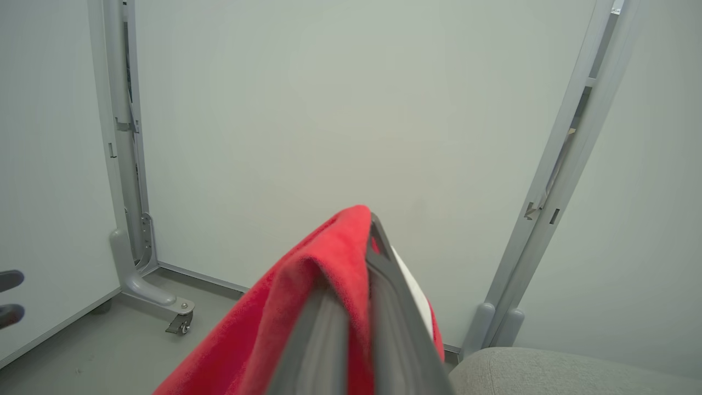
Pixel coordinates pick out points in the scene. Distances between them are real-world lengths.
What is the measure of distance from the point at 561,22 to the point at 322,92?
0.467 metres

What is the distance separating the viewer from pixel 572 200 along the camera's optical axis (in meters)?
0.544

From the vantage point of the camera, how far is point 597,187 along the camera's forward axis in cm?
52.6

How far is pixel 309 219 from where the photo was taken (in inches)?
26.65

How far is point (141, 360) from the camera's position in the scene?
613 millimetres

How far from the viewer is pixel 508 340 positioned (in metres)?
0.646

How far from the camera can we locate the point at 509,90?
0.513m

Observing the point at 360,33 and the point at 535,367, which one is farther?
the point at 360,33

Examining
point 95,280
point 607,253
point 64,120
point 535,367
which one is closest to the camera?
point 535,367

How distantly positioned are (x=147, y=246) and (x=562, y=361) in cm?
101.8

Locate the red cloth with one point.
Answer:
(307, 290)

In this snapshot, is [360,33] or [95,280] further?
[95,280]

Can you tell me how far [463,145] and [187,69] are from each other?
2.149 feet

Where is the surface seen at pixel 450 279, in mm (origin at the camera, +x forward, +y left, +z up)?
(646, -241, -199)

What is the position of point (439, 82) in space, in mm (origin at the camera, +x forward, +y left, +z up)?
(533, -177, 228)

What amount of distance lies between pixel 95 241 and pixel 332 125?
24.39 inches

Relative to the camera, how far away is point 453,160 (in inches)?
22.43

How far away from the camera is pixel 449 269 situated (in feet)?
2.098
